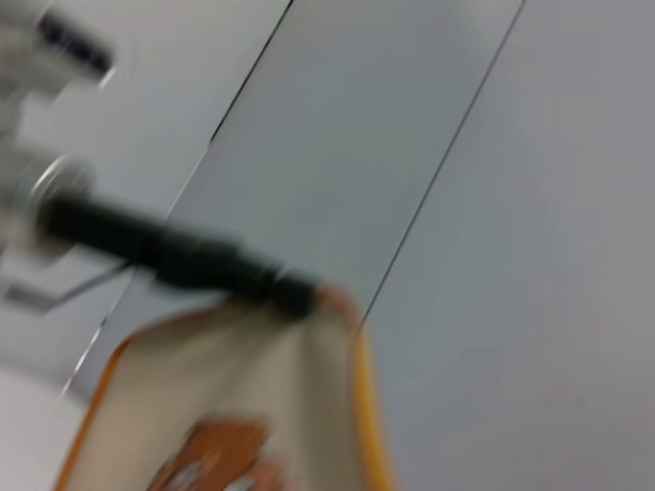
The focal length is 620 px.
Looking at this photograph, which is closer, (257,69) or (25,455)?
(25,455)

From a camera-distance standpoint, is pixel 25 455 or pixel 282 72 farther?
pixel 282 72

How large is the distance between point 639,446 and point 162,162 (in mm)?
717

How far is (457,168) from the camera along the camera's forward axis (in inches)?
29.22

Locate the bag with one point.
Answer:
(247, 400)

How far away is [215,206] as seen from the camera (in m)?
0.91

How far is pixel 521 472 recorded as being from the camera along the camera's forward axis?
0.57 m

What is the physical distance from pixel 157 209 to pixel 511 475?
62.9cm

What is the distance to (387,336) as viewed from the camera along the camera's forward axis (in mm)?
694

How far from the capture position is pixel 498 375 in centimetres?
61.8

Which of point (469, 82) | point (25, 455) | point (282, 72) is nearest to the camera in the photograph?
point (25, 455)

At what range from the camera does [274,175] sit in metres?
0.88

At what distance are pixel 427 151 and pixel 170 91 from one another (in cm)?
39.3

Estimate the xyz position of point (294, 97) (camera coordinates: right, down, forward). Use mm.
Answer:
(-60, -223, 928)

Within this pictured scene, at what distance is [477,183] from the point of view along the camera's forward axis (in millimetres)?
721

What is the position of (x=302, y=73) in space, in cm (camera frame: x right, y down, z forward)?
(-4.8, -26.3, 94.1)

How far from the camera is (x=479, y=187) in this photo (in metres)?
0.72

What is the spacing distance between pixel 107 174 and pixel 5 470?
429 millimetres
